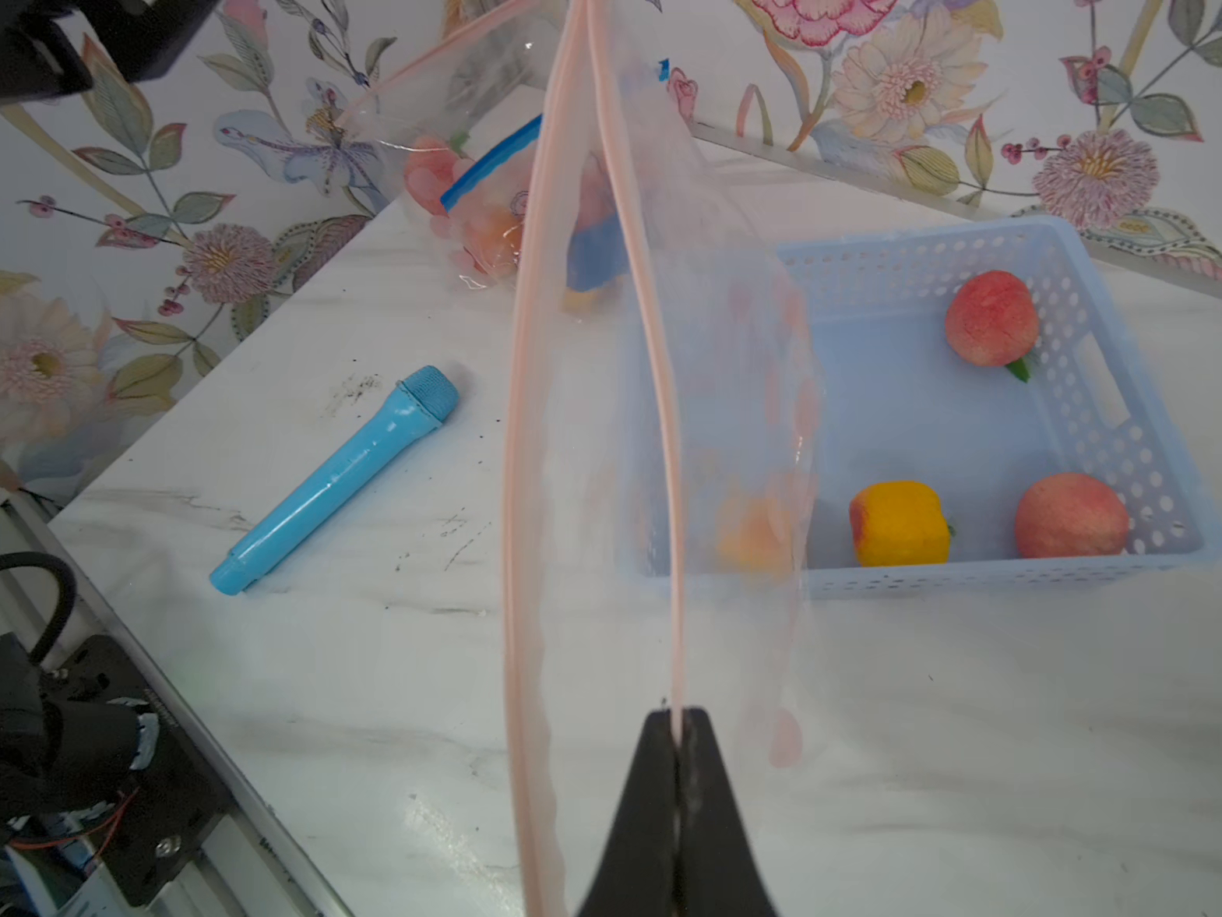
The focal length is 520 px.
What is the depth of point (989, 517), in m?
0.382
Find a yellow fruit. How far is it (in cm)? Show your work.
Position in the image: (899, 524)
Opposite edges: (898, 481), (902, 565)
Span in pixels = √((902 - 898)² + (565 - 481)²) = 84 px
Actual span ≈ 5.2 cm
Depth = focal length · actual span / span in pixels = 520 · 5.2 / 84 = 32.2 cm
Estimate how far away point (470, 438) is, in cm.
47.6
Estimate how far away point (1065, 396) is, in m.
0.389
